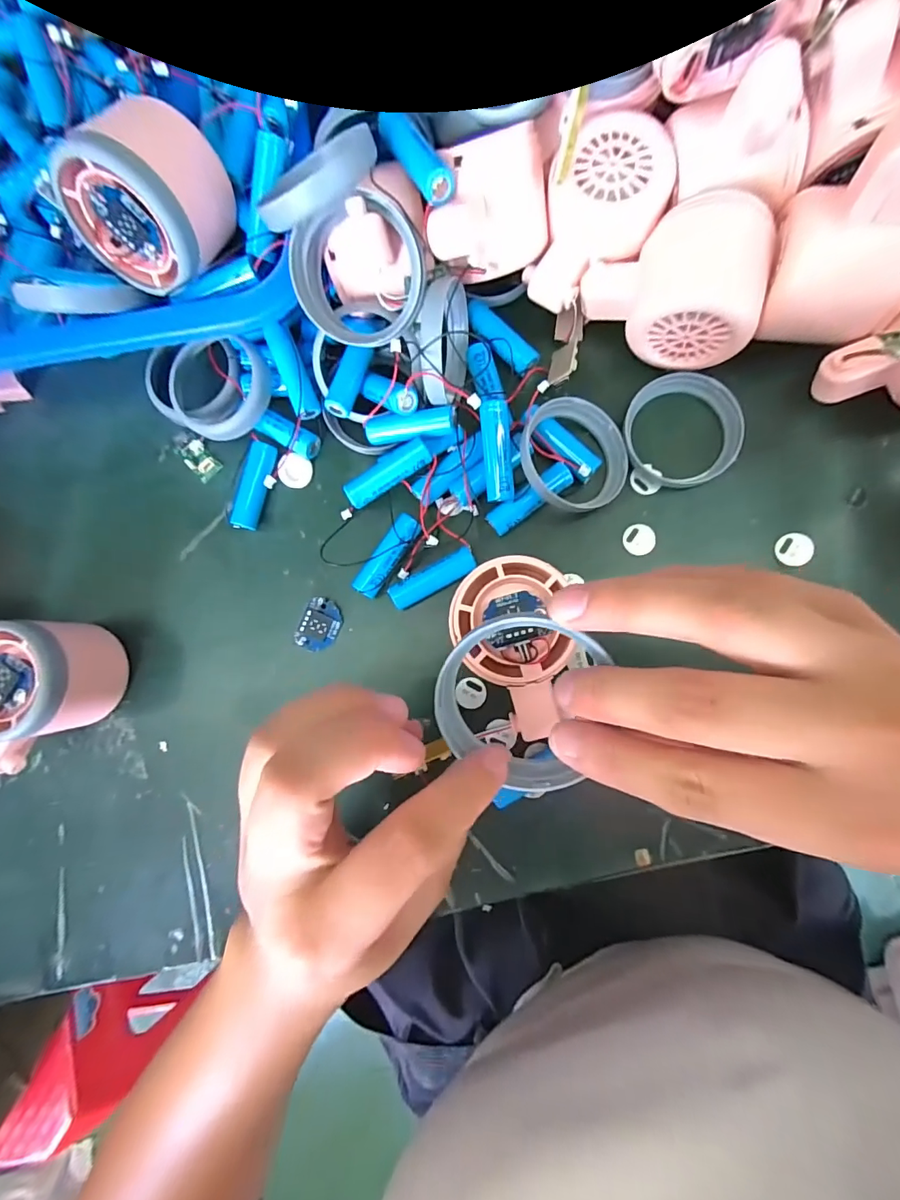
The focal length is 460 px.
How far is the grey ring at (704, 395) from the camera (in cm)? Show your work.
Edge pixels: (622, 431), (745, 431)
Physical size ~ 6.5 cm
Size in the image = 745 - 622 = 123 px
Distance = focal length * physical size / size in the image = 460 * 6.5 / 123 = 24.3 cm
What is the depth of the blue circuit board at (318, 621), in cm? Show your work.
Edge pixels: (331, 600), (309, 651)
Physical size ~ 3.1 cm
Size in the image = sqrt((331 - 309)**2 + (651 - 600)**2) = 56 px
Distance = focal length * physical size / size in the image = 460 * 3.1 / 56 = 25.5 cm
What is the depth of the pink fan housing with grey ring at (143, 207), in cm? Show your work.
Edge pixels: (94, 116), (200, 275)
Physical size ~ 8.9 cm
Size in the image = sqrt((200 - 94)**2 + (275 - 116)**2) = 191 px
Distance = focal length * physical size / size in the image = 460 * 8.9 / 191 = 21.4 cm
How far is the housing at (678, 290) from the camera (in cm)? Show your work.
Edge pixels: (581, 283), (768, 282)
Physical size ~ 9.2 cm
Size in the image = sqrt((768 - 581)**2 + (283 - 282)**2) = 187 px
Distance = focal length * physical size / size in the image = 460 * 9.2 / 187 = 22.6 cm
